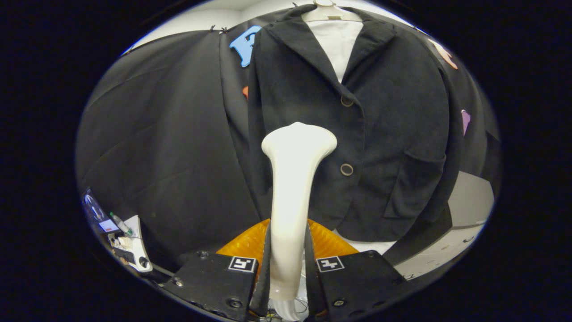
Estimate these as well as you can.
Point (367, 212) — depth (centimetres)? 22 cm
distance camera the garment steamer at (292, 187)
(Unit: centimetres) 12 cm
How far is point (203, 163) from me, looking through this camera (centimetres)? 72 cm
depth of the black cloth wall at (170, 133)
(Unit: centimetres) 53 cm
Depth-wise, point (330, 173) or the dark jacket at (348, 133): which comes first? the dark jacket at (348, 133)
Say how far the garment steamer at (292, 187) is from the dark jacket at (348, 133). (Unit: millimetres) 124 mm
